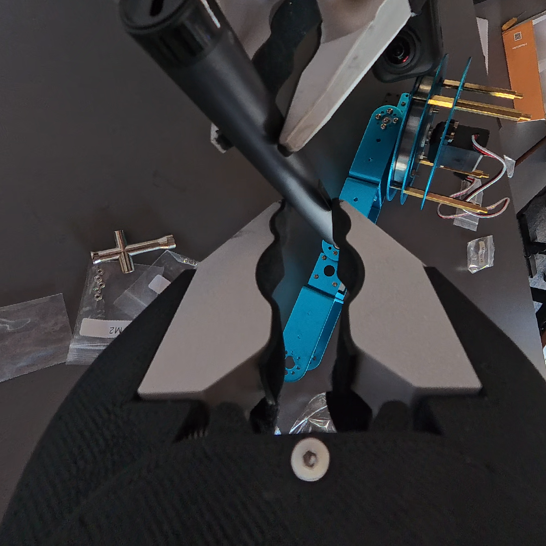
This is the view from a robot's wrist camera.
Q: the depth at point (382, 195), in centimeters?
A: 25.6
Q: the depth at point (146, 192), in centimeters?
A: 21.7
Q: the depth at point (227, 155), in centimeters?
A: 23.2
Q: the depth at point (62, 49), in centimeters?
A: 18.3
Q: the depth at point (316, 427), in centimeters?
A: 31.2
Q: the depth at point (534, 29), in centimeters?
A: 81.0
